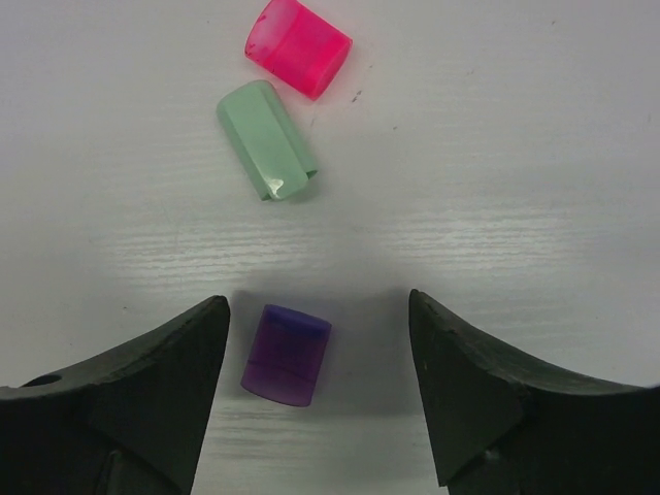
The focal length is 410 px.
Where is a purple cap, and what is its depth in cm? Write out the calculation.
Position in the image: (287, 351)
Opposite edges: (273, 400), (300, 313)
Span in pixels = sqrt((300 - 273)**2 + (400 - 313)**2) = 91 px
True span ~ 3.3 cm
Depth = focal length * true span / span in pixels = 410 * 3.3 / 91 = 14.9 cm
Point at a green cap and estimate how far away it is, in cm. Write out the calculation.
Position in the image: (275, 157)
Opposite edges: (239, 89), (295, 193)
Span in pixels = sqrt((295 - 239)**2 + (193 - 89)**2) = 118 px
True span ~ 4.1 cm
Depth = focal length * true span / span in pixels = 410 * 4.1 / 118 = 14.2 cm
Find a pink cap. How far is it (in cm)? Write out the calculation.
Position in the image: (292, 41)
Opposite edges: (258, 19), (336, 72)
Span in pixels = sqrt((336 - 258)**2 + (72 - 19)**2) = 94 px
True span ~ 3.2 cm
Depth = focal length * true span / span in pixels = 410 * 3.2 / 94 = 14.0 cm
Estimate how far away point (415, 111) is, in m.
0.154
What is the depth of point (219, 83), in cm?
15.6
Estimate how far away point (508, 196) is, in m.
0.153
